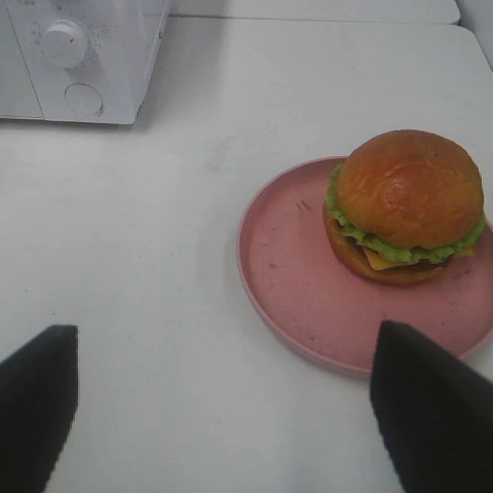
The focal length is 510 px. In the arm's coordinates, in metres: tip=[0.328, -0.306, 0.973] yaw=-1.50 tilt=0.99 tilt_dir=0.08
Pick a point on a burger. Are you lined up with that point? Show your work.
Burger: pixel (406, 206)
Going straight down, the gripper lands: below the picture
Error right in the picture ≈ 0.130 m
Error up in the picture ≈ 0.174 m
Picture right, in the arm's axes = (cos(yaw), sin(yaw)) = (cos(-1.50), sin(-1.50)) = (0.071, -0.997)
Picture up, in the arm's axes = (-sin(yaw), cos(yaw)) = (0.997, 0.071)
Move = error right × picture right + error up × picture up = 0.130 × (0.071, -0.997) + 0.174 × (0.997, 0.071) = (0.183, -0.117) m
Goal = tip + move = (0.328, -0.306) + (0.183, -0.117) = (0.511, -0.423) m
Length of the move = √(0.183² + (-0.117)²) = 0.217 m
Lined up (within 0.02 m)? 0.217 ≥ 0.02, so no
